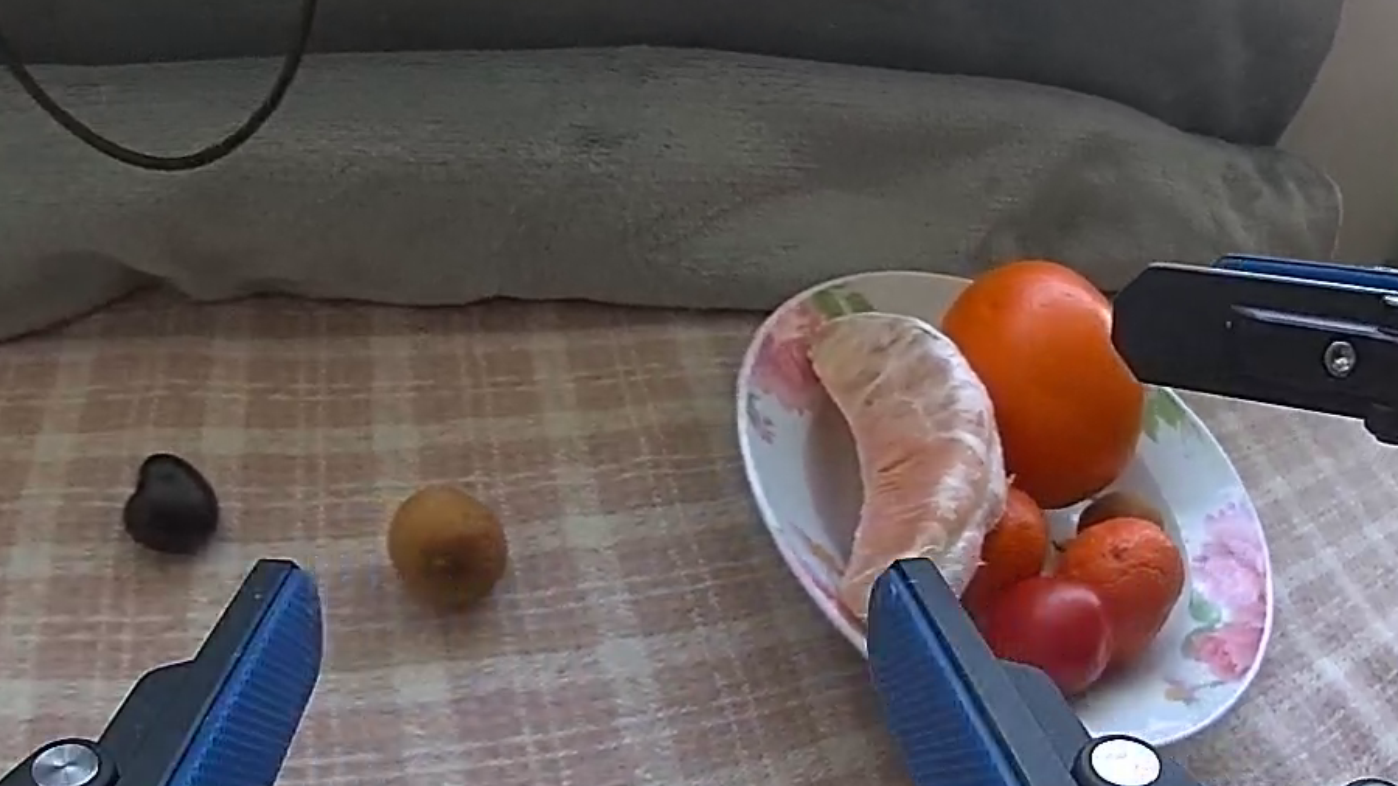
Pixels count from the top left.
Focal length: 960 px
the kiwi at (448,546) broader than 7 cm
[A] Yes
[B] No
[B]
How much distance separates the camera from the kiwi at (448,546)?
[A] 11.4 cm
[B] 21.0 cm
[B]
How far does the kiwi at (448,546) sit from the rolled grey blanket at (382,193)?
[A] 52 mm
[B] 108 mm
[B]
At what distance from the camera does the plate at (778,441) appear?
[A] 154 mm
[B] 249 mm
[B]
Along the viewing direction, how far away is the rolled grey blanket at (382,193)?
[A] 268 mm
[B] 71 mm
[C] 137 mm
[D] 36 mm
[A]
